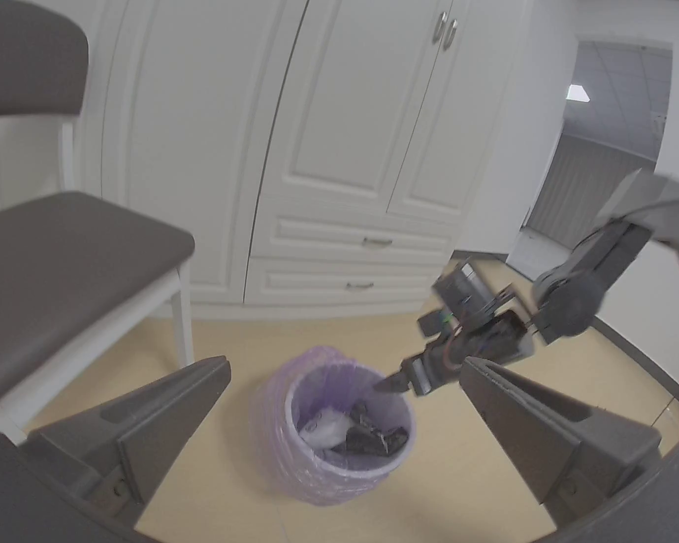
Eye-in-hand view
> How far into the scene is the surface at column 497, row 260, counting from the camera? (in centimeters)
229.9cm
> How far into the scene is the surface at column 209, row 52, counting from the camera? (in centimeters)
38.8cm
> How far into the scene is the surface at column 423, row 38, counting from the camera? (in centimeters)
50.9cm
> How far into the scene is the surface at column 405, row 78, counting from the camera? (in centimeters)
56.6cm
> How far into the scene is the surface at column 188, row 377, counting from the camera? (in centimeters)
7.6cm
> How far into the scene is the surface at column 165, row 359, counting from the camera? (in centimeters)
61.2cm
